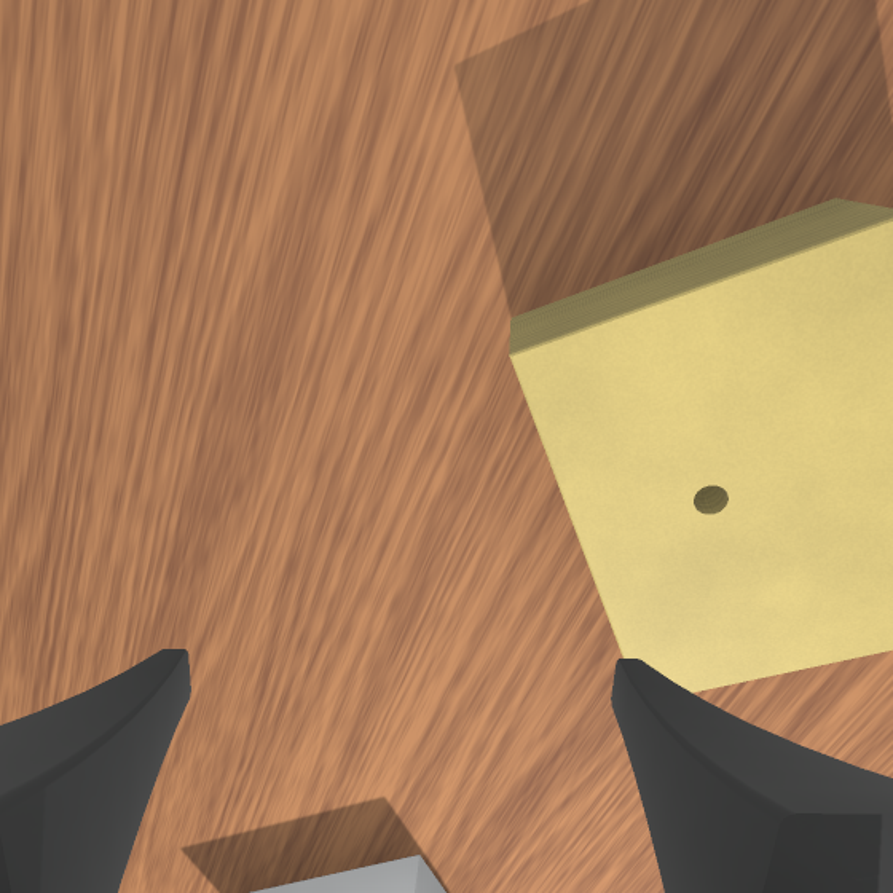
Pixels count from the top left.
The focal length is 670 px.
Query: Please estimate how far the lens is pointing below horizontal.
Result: approximately 65 degrees
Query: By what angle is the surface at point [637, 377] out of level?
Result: approximately 0 degrees
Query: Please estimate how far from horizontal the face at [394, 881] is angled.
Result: approximately 90 degrees
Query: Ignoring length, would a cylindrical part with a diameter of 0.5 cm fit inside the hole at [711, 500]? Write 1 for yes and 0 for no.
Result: 1
